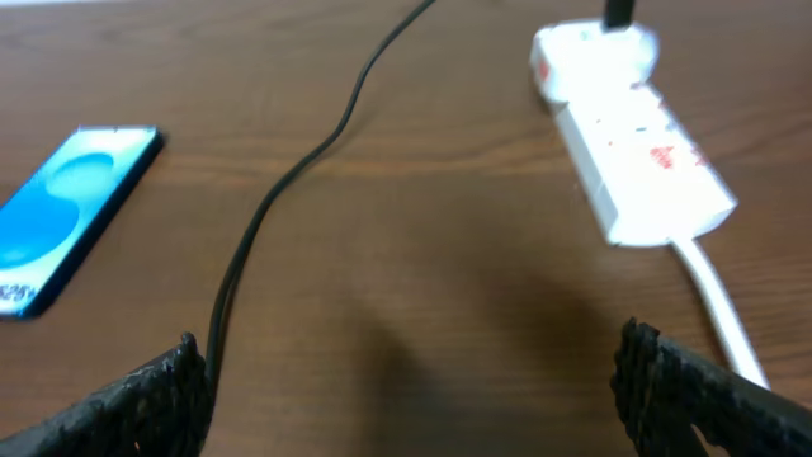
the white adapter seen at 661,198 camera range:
21.3 centimeters.
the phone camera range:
25.6 centimeters.
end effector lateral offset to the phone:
Left: 21.7 centimeters.
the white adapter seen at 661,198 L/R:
Right.
